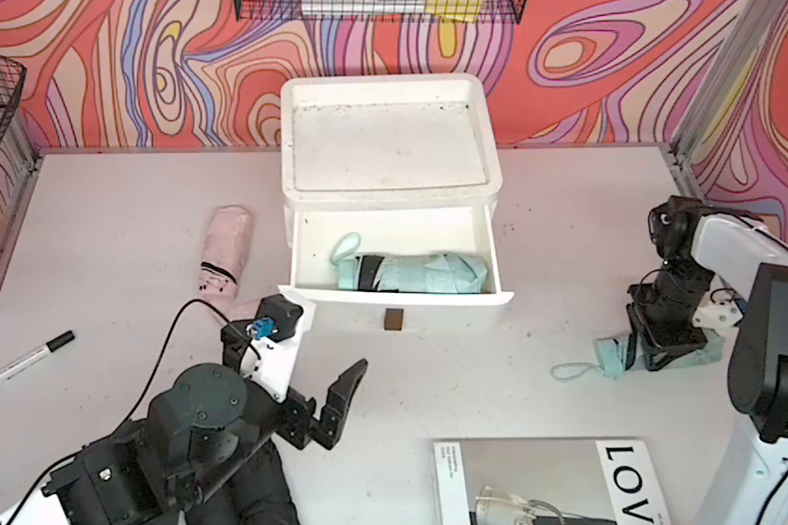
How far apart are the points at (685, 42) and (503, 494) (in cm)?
76.9
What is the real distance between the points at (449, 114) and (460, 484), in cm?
47.3
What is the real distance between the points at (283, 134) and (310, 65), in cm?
29.7
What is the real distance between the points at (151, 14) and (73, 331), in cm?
49.4
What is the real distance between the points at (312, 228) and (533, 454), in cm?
39.4
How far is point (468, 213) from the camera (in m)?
0.917
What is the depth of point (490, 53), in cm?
112.9
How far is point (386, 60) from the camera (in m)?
1.137
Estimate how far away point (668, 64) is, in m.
1.140
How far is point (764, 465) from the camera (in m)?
0.573
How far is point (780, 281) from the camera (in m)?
0.556
